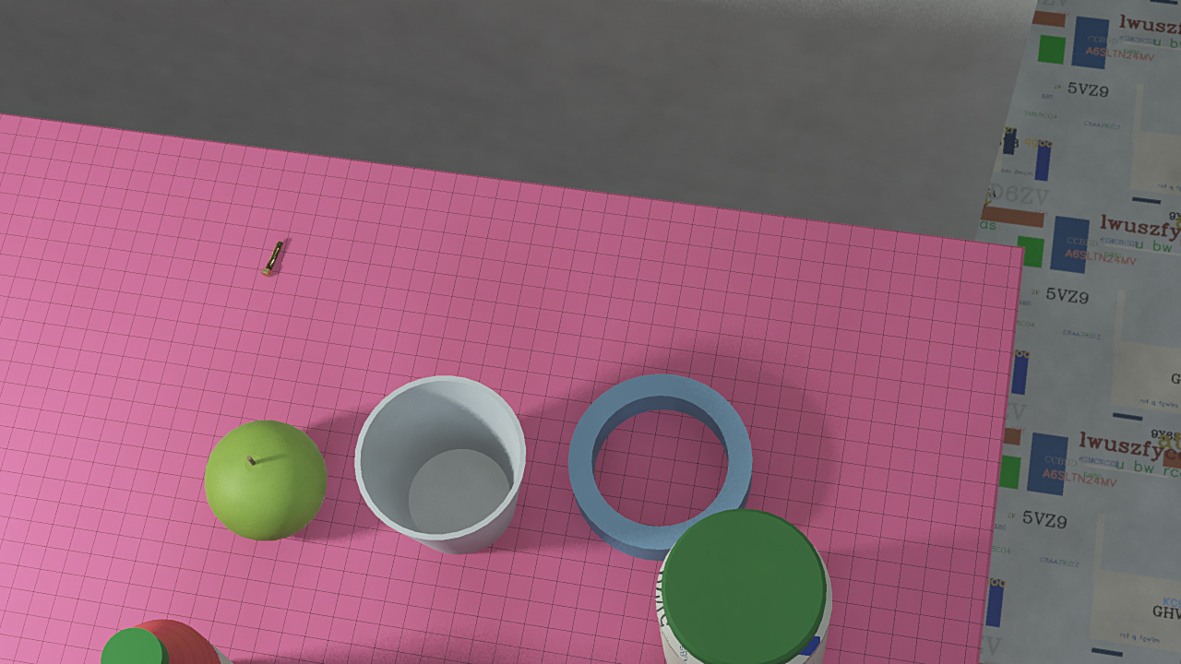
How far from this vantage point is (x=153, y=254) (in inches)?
46.80

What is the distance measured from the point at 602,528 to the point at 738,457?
8.5 cm

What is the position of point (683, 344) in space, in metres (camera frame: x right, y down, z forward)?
(0.054, 0.007, 1.142)

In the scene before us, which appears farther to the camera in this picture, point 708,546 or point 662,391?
point 662,391

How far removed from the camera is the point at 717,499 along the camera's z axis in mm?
1082

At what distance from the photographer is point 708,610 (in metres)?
0.962

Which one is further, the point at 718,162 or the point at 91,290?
the point at 718,162

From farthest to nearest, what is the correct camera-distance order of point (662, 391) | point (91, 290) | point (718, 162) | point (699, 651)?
point (718, 162) → point (91, 290) → point (662, 391) → point (699, 651)

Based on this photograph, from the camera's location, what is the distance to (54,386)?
1.162 meters

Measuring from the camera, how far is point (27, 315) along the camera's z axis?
118.0 centimetres

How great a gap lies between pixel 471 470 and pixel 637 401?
0.335ft

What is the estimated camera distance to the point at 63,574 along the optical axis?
1119mm

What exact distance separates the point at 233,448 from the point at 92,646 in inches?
5.61

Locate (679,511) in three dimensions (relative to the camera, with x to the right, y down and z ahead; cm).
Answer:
(5.0, 10.1, 110.6)

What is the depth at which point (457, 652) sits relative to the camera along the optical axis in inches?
42.73

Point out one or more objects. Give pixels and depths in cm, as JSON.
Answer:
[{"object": "bolt", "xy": [272, 260], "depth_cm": 117.6}, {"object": "cup", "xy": [443, 463], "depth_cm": 112.2}]

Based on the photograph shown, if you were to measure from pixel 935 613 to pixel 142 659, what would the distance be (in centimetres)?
42.2

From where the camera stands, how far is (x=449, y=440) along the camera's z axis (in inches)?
43.90
